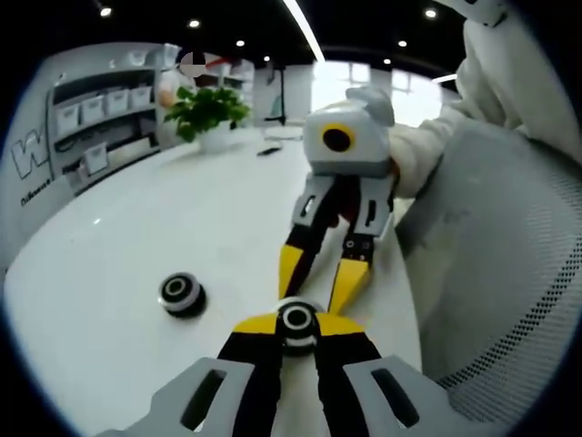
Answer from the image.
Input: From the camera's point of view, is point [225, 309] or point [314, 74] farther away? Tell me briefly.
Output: Point [314, 74] is more distant.
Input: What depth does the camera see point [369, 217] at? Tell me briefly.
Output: Roughly 151 mm from the viewpoint.
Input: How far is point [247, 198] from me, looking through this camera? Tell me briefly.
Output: Point [247, 198] sits about 326 mm away.
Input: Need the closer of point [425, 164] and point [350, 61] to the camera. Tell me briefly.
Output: The closer one is point [425, 164].
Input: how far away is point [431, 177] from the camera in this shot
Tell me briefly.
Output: It's 227 mm away.
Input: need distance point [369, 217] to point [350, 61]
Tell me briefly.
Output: I get 5577 mm.
